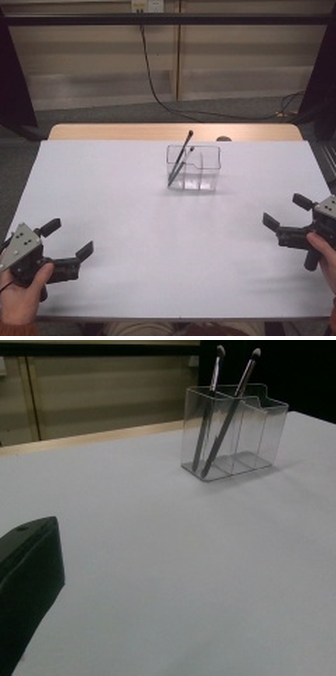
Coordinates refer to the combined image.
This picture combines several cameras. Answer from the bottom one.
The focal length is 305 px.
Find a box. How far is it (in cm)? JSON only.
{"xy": [235, 430], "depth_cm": 35.4}
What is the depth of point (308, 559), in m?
0.266
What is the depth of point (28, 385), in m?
1.334
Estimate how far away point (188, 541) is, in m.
0.276
